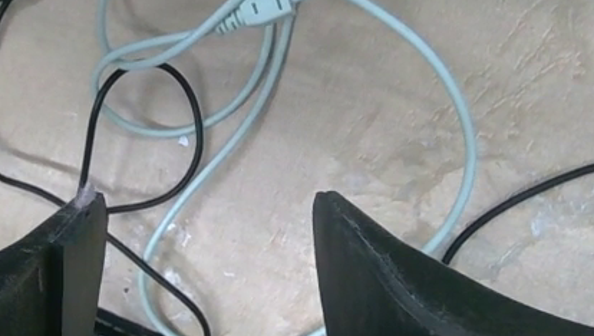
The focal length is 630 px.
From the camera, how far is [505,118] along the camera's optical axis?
0.895ft

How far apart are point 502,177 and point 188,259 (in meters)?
0.147

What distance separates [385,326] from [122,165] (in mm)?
234

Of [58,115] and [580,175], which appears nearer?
[580,175]

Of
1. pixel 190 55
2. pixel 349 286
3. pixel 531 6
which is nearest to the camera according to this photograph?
pixel 349 286

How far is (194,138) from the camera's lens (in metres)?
0.295

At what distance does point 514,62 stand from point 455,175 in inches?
2.08

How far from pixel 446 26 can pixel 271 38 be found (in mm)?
75

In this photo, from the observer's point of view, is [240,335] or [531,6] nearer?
[531,6]

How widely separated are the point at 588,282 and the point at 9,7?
0.976 ft

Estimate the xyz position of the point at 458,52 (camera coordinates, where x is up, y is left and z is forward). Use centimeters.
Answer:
(4.9, -6.7, 27.2)

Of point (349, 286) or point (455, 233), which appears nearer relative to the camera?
point (349, 286)

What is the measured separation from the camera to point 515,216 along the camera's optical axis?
0.911ft

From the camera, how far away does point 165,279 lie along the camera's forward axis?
30.4 centimetres

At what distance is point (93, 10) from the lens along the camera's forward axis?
294mm

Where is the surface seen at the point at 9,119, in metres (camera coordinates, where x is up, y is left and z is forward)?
(0.025, 0.150, 0.308)

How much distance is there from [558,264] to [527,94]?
0.073 meters

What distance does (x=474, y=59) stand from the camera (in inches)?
10.69

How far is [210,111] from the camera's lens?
29.2 centimetres

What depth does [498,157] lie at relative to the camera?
0.276m

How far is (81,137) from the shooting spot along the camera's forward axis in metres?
0.304

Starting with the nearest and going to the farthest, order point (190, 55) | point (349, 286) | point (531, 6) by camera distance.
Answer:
1. point (349, 286)
2. point (531, 6)
3. point (190, 55)

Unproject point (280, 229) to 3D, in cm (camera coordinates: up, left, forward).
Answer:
(-2.8, 0.9, 29.4)
